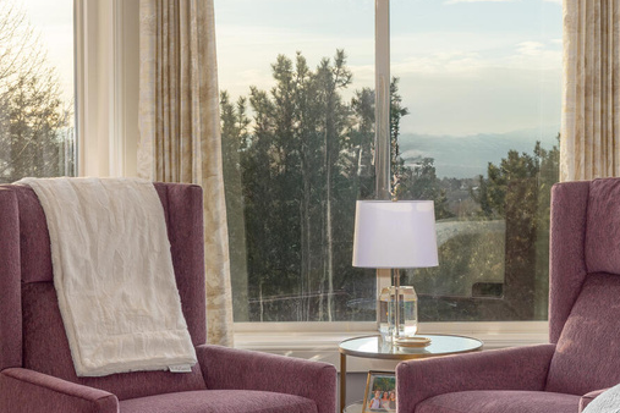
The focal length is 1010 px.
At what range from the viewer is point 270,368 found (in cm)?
297

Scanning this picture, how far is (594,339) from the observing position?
2.92 m

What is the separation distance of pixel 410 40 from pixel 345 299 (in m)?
1.03

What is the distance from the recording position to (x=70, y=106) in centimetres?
380

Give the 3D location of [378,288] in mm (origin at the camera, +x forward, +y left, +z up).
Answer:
(3846, -263, -316)

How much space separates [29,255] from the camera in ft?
9.75

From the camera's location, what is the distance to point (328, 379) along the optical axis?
2.85 metres

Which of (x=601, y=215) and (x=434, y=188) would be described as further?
(x=434, y=188)

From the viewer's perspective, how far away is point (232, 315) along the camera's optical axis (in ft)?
12.4

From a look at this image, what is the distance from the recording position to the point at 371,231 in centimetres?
312

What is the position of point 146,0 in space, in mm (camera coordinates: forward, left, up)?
(3638, 582, 736)

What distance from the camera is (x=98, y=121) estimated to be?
3795 mm

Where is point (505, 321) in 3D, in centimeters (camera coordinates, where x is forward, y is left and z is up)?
(384, -75, -45)

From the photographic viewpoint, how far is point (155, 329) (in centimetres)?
306

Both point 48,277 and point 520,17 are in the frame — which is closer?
point 48,277

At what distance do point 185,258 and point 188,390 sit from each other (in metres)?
0.43

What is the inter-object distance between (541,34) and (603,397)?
2696 millimetres

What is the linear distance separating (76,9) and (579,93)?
6.16 ft

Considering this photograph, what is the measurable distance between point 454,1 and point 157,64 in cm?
116

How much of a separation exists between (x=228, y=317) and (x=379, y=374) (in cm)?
62

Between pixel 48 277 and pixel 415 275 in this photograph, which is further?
pixel 415 275
